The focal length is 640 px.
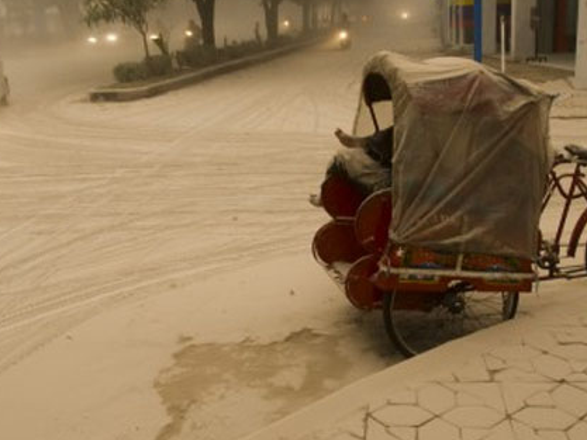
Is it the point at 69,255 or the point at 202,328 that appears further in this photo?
the point at 69,255

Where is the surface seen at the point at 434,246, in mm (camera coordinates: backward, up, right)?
(-4016, -165, 871)

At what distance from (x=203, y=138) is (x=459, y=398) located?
8.65 metres

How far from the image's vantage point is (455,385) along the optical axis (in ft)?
11.8

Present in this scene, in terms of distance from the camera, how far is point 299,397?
3951 millimetres

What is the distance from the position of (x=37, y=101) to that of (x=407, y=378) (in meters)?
16.0

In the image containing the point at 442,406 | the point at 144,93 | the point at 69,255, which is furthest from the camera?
the point at 144,93

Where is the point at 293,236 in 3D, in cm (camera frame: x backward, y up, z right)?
(-663, -17, 0)

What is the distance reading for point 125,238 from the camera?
676 cm

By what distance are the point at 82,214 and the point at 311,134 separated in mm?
4830

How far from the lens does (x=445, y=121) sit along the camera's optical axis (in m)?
3.96

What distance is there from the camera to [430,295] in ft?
14.3

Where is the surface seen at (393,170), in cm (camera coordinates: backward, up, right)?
(-402, 31, 62)

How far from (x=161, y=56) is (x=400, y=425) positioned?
19308 mm

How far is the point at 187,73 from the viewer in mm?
20158

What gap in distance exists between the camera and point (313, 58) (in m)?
28.3

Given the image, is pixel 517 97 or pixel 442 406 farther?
pixel 517 97

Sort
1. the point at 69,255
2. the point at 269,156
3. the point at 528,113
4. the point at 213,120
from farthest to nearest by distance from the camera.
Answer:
1. the point at 213,120
2. the point at 269,156
3. the point at 69,255
4. the point at 528,113

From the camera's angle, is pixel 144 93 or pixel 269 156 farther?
pixel 144 93

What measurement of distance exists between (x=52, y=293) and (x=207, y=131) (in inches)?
271

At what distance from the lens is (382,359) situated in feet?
14.3

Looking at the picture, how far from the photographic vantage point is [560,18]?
2127cm

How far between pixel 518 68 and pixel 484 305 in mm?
15274
